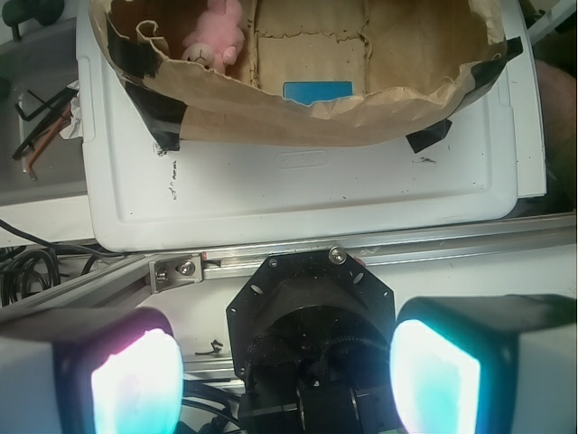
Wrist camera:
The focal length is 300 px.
So how far away from us is the spot at (114,242) in this picture? In mm, please. A rough figure will do. -> 291 millimetres
The spot at (466,83) and the spot at (395,174): which is further from the camera? -> the spot at (395,174)
Can you tell how far the spot at (110,174) is from the camera? In mm, please. A rough figure will do. -> 287 millimetres
camera to the spot at (308,222) distance pls
In mm, please. A rough figure will do. -> 276 millimetres
